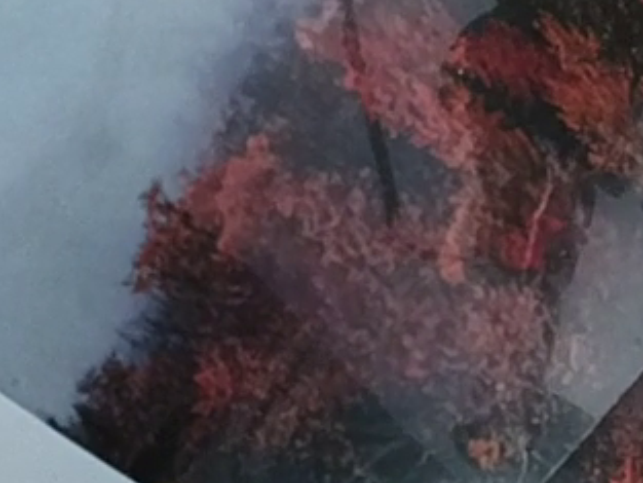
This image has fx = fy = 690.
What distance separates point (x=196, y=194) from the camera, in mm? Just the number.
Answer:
127
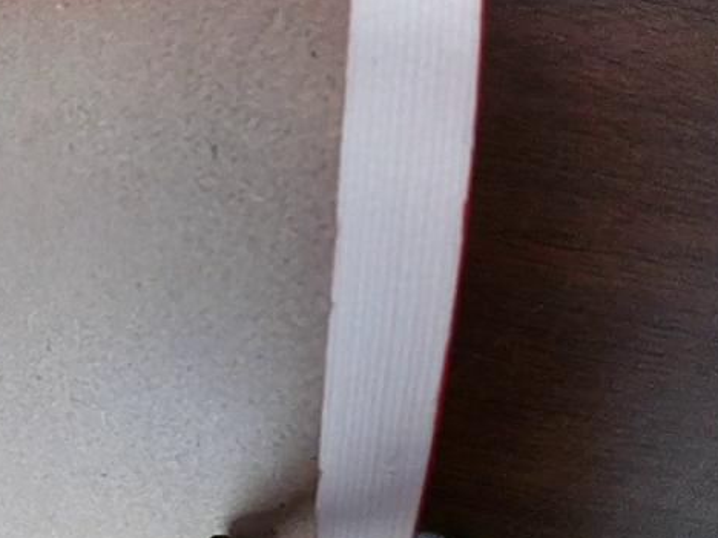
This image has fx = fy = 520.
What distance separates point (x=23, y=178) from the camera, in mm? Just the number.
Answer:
98
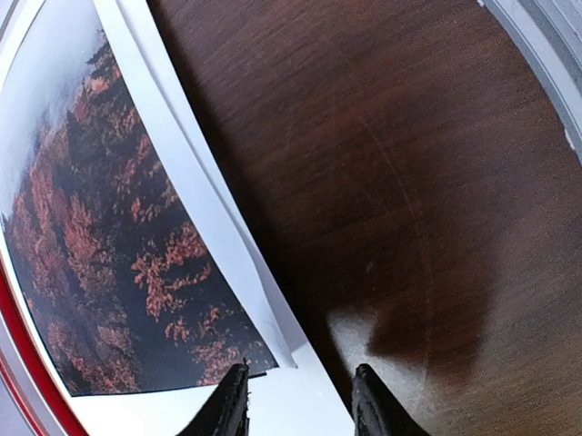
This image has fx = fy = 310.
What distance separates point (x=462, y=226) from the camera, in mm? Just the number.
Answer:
84
